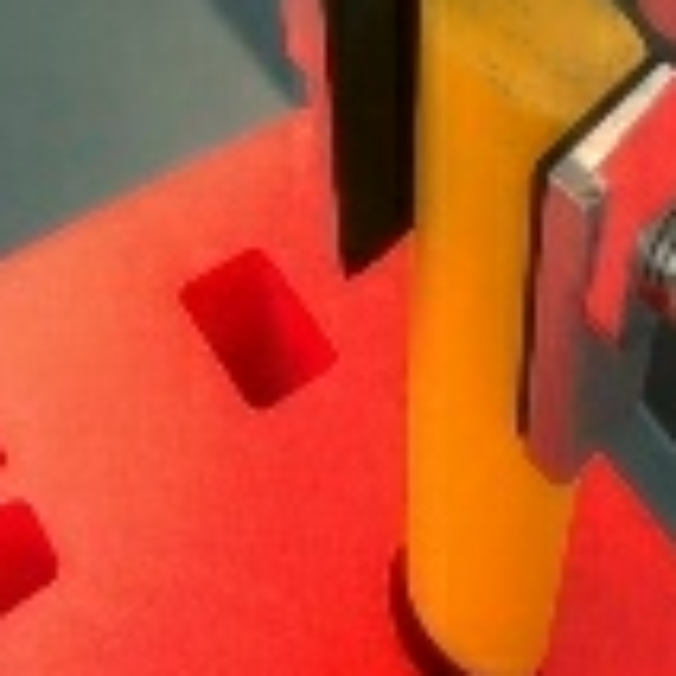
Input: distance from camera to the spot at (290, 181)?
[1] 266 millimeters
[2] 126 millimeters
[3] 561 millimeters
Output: 1
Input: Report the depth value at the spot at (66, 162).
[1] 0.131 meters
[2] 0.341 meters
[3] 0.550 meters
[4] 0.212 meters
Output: 2
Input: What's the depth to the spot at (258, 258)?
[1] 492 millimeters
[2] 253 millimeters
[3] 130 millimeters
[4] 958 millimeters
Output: 2
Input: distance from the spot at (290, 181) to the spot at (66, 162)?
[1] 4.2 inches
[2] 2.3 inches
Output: 1
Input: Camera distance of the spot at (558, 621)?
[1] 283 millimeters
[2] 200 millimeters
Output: 2
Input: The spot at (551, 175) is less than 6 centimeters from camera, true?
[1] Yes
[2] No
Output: 2
